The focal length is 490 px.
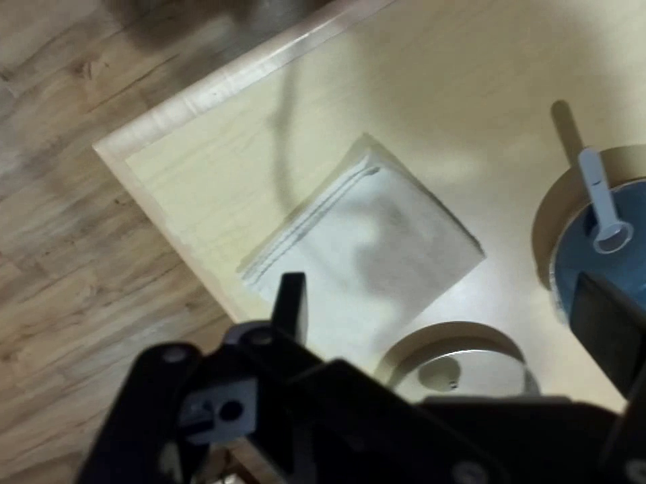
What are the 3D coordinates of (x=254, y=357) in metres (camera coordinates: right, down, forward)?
(-0.015, 0.025, 0.108)

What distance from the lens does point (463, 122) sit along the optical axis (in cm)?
49.1

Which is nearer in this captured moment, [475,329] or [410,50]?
[410,50]

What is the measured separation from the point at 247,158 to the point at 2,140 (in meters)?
1.066

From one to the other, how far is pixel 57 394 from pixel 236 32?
1.258 meters

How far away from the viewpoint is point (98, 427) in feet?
5.536

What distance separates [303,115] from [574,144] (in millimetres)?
284

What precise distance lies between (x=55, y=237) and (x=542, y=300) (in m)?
1.285

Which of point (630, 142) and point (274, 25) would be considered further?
point (274, 25)

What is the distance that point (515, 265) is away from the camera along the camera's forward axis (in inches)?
22.20

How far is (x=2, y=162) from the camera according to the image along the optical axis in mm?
1299

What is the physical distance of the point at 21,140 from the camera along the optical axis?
1273 mm

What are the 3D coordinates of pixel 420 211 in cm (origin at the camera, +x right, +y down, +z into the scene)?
(10.3, -3.2, 51.3)

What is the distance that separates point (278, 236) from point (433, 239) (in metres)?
0.166

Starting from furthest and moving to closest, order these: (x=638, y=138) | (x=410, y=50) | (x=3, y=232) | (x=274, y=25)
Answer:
1. (x=3, y=232)
2. (x=274, y=25)
3. (x=638, y=138)
4. (x=410, y=50)

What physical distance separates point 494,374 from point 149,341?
1206mm

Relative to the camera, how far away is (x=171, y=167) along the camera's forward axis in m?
0.506

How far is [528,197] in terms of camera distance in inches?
20.81

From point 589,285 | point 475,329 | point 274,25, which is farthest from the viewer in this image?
point 274,25

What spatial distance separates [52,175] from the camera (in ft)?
4.314

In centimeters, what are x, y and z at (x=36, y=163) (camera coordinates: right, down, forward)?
(-72.8, -20.0, 130.2)

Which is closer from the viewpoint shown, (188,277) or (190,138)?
(190,138)

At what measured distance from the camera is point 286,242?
53.3 cm
